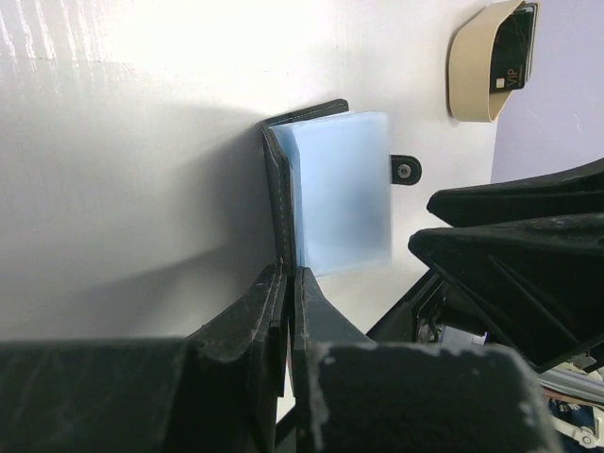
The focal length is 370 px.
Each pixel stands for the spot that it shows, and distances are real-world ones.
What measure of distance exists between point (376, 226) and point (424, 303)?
0.272 m

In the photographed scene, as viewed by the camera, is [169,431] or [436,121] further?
[436,121]

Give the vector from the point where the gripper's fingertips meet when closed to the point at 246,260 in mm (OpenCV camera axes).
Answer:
(-25, 2, 49)

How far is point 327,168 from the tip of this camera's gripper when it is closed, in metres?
0.060

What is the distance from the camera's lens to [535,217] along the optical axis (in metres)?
0.191

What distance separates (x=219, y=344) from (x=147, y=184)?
0.095m

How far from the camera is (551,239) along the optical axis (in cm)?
15.2

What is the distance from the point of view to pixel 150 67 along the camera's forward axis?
0.139 metres

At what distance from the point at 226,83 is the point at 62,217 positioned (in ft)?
0.290

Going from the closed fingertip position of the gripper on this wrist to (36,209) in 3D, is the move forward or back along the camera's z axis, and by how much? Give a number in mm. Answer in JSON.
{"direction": "back", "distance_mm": 33}

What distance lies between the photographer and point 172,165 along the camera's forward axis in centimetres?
15.3

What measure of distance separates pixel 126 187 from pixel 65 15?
57 mm

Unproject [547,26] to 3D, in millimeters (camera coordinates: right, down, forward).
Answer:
(407, -327, 603)

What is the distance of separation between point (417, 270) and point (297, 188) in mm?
290

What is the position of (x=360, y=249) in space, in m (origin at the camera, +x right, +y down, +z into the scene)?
(0.033, 0.013, 0.209)

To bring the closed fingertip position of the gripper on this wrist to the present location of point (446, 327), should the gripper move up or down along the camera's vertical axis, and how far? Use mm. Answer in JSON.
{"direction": "down", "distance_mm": 118}

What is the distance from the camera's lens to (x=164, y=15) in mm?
139

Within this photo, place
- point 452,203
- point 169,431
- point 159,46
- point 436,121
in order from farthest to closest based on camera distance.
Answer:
point 436,121 > point 452,203 > point 159,46 > point 169,431

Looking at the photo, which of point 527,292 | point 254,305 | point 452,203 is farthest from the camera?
point 452,203

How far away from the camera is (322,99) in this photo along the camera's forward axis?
22.7cm

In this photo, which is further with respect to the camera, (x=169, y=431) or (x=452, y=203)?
(x=452, y=203)

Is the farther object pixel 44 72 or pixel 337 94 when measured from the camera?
pixel 337 94

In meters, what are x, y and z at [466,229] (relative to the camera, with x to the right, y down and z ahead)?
(0.078, 0.002, 0.175)

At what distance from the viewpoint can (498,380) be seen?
0.032 meters

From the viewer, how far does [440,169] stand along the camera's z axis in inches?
16.95

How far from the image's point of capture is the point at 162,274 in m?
0.158
